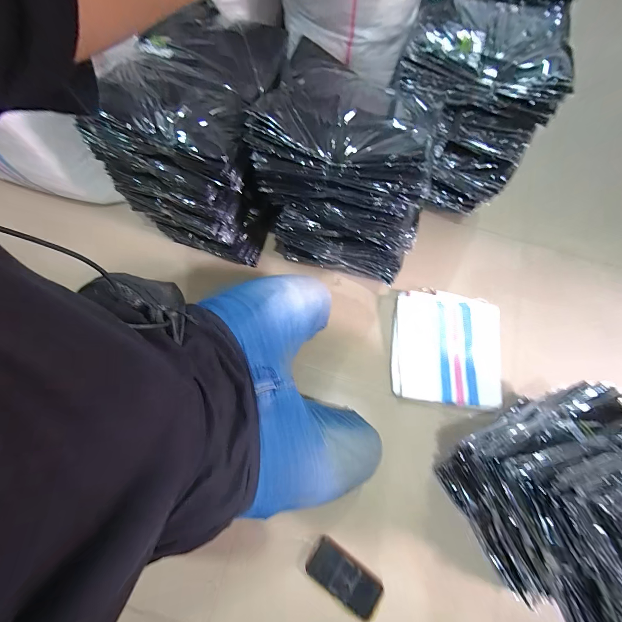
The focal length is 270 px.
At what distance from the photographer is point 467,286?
2.858 feet

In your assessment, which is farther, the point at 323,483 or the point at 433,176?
the point at 433,176

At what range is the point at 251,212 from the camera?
32.90 inches

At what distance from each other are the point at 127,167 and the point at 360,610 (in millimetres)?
1082

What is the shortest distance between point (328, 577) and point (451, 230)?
0.98 meters

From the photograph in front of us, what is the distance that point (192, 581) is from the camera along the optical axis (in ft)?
1.96

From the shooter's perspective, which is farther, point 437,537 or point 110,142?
point 437,537

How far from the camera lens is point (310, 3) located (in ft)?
1.81

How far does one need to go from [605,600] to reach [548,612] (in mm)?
435

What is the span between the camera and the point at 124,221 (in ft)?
2.79

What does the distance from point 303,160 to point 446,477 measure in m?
0.77

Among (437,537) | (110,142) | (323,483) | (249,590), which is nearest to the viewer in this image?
(323,483)

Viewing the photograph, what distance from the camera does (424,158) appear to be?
16.82 inches

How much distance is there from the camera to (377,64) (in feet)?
1.98

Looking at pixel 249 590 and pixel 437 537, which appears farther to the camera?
pixel 437 537

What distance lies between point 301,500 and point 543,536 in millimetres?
400

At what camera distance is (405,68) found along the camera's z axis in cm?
54.9

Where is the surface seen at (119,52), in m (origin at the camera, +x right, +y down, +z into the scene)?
(-0.361, -0.488, 0.519)

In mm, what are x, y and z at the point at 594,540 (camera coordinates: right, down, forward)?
(378, 306, 366)

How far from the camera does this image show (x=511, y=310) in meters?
0.86

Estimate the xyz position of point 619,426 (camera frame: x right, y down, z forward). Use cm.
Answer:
(55.3, 20.7, 49.2)

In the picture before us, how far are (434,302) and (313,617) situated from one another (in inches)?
31.46

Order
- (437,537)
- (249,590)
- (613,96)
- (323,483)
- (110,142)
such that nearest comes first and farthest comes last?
1. (323,483)
2. (110,142)
3. (249,590)
4. (437,537)
5. (613,96)
